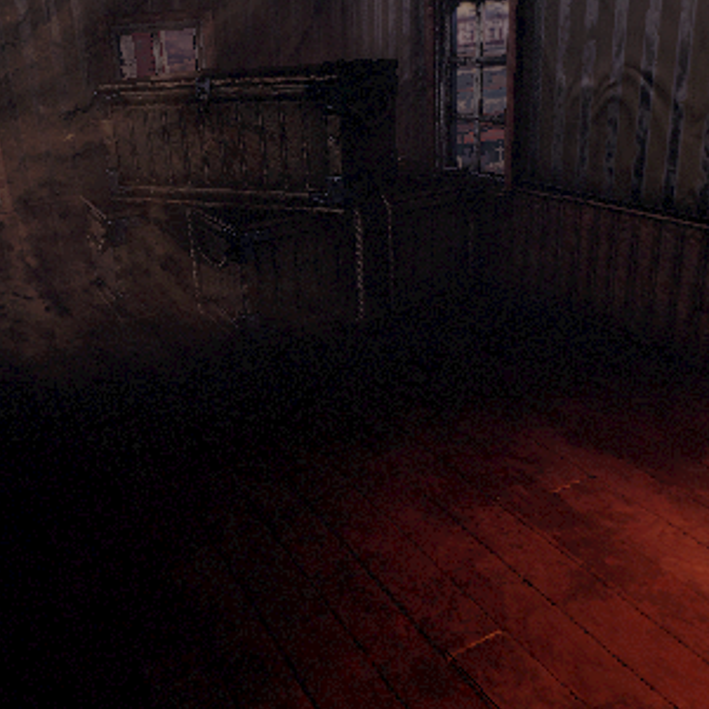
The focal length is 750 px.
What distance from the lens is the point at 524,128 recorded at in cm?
557

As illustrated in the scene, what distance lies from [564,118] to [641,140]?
628 mm

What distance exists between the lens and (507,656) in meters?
2.78

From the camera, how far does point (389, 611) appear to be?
2.97 meters

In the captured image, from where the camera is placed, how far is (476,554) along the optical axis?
327 cm

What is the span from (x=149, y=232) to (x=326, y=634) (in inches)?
146

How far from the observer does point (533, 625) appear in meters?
2.92

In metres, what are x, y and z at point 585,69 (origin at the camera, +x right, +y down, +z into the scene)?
(1.45, -1.85, 4.99)

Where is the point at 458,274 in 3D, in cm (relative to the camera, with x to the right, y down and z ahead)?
(77, -64, 599)

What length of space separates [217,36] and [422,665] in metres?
5.71

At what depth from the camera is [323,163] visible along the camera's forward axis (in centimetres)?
487

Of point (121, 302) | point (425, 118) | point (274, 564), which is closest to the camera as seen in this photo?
point (274, 564)

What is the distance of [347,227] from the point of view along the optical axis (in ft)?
17.5

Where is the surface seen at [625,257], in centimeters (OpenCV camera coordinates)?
(168, -64, 508)

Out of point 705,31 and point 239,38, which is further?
point 239,38

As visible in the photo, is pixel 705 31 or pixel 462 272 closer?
pixel 705 31

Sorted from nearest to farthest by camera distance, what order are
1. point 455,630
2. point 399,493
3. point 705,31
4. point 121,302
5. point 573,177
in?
1. point 455,630
2. point 399,493
3. point 705,31
4. point 573,177
5. point 121,302

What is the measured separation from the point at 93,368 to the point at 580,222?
11.3 feet

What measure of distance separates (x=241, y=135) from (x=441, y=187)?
5.01 feet

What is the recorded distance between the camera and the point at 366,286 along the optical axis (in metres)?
5.58

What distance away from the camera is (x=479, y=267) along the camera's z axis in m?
6.03

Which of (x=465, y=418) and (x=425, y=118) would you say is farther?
(x=425, y=118)

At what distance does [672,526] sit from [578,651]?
89cm
